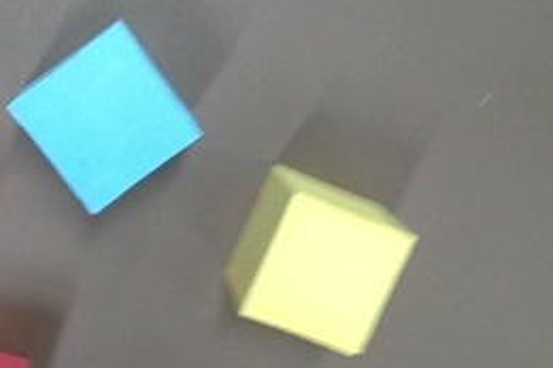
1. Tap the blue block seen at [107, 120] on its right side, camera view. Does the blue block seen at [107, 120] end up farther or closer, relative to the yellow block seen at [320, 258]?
Farther.
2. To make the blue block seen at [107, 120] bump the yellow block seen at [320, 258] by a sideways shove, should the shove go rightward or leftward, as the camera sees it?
Rightward.
